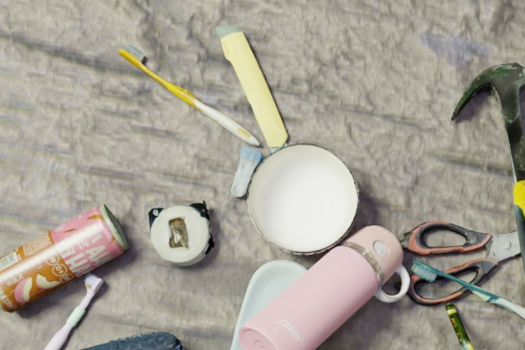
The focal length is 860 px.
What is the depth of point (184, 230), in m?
0.92
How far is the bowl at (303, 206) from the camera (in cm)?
92.8
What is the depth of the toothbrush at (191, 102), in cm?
96.4
